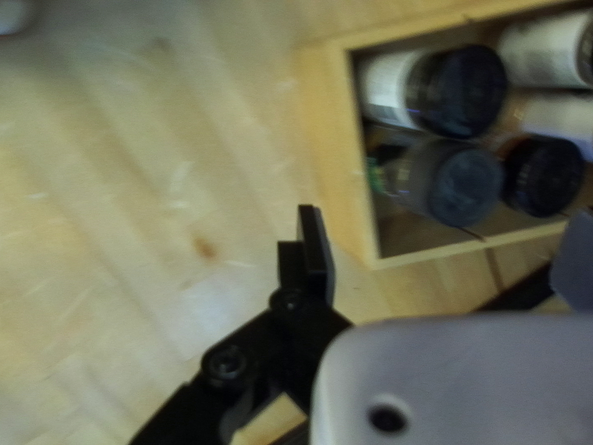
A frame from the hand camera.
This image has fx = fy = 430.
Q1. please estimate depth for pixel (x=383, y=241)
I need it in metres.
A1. 0.311 m.

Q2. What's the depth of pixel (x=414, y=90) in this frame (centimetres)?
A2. 22.0 cm.

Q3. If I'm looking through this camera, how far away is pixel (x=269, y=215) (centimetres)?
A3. 32.3 cm.

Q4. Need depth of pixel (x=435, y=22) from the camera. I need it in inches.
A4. 9.3 in.

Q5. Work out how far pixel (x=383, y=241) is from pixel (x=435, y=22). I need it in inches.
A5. 5.6 in.

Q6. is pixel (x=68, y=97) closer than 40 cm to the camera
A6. Yes.

